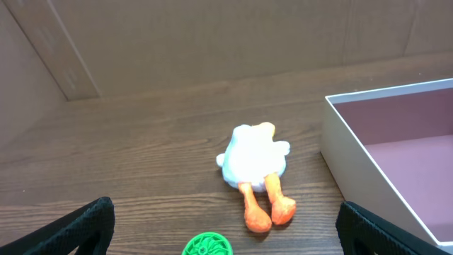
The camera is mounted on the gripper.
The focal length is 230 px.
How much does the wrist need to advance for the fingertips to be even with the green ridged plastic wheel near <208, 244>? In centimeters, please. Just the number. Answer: 8.2
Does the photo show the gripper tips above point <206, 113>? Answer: no
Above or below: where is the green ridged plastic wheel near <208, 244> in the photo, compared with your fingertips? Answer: below
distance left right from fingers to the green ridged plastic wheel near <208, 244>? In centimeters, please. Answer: 1.8 left
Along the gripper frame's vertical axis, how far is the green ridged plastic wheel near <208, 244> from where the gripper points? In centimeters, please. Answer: 12.9 down
